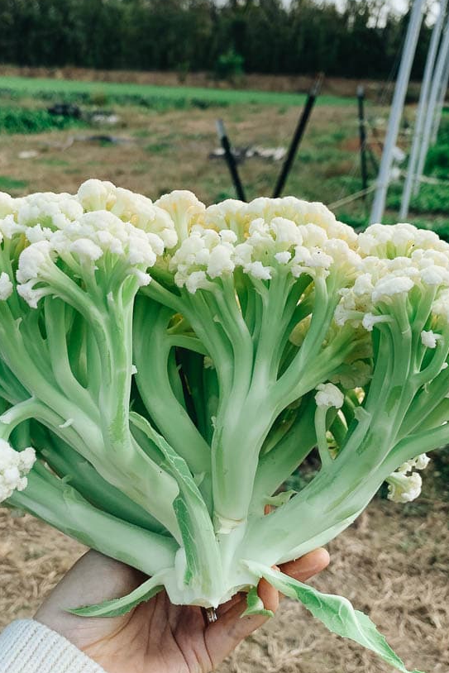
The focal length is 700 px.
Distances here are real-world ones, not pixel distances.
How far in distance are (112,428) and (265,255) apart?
350mm

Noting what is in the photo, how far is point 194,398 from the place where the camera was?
1.28 meters

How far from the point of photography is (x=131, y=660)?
1224 millimetres

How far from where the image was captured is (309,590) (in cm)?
101

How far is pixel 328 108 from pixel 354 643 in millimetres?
8696

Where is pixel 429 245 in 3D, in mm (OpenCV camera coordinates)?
(335, -147, 1152)

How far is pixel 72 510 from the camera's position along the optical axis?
111cm

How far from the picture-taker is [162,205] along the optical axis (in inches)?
47.2

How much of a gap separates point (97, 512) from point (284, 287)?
471 millimetres

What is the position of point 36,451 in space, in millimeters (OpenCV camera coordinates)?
(-319, 195, 1179)

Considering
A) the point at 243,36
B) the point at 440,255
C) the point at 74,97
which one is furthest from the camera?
the point at 243,36

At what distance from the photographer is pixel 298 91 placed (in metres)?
8.79

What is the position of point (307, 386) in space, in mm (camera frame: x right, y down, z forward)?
(132, 80, 1117)

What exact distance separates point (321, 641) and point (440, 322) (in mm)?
1882

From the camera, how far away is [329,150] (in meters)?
9.83

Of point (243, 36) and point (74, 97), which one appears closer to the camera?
point (74, 97)

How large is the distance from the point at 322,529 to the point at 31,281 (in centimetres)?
60

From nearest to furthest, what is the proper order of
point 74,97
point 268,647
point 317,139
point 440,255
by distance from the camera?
1. point 440,255
2. point 268,647
3. point 74,97
4. point 317,139

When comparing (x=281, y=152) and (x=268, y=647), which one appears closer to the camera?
(x=268, y=647)

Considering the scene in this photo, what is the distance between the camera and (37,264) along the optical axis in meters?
0.95

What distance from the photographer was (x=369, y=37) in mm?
10647

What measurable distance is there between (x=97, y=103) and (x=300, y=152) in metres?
3.51

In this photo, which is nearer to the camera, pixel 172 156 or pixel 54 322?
pixel 54 322
